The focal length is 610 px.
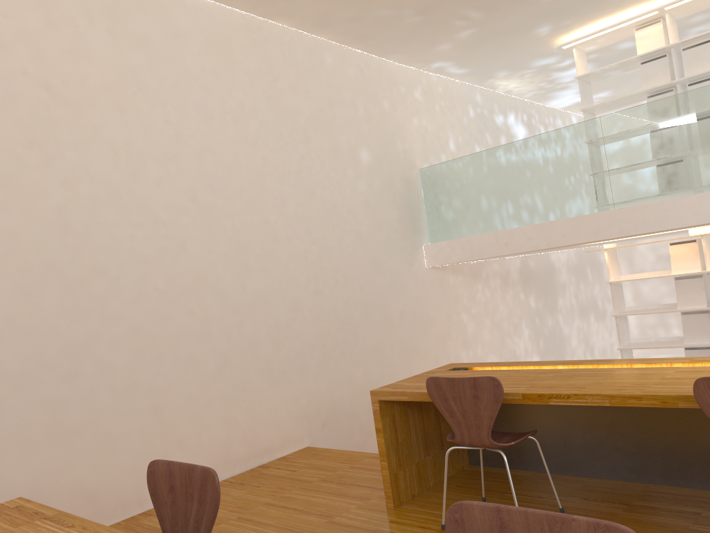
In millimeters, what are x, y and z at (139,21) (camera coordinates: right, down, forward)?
(-1426, -1623, 4071)

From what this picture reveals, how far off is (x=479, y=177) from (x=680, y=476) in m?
3.40

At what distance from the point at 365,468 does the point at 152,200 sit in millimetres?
2192

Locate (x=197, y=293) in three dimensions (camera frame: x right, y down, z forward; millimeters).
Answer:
(-1059, 179, 4129)

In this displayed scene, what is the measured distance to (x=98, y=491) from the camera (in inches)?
137

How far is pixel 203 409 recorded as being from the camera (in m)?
4.05

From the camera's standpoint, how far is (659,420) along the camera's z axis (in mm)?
2928

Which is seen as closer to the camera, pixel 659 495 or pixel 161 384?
pixel 659 495

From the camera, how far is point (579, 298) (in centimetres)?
871

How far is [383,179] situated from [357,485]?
119 inches

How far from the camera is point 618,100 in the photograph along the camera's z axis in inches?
232

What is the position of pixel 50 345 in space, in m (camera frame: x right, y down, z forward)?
(-1.68, 0.43, 3.40)

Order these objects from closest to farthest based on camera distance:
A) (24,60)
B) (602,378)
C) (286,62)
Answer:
(602,378) → (24,60) → (286,62)

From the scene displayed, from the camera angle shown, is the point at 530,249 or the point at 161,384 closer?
the point at 161,384

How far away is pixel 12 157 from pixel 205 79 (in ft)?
4.93

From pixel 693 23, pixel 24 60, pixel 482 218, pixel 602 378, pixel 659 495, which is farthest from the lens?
pixel 693 23

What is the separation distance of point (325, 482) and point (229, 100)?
2760 millimetres

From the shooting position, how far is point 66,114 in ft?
11.9

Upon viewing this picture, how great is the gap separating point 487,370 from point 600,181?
2.50m

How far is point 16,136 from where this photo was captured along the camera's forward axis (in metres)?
3.41

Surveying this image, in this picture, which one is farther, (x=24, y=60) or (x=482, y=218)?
(x=482, y=218)

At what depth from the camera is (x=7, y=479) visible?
316 cm

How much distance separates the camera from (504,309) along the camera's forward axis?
711 centimetres
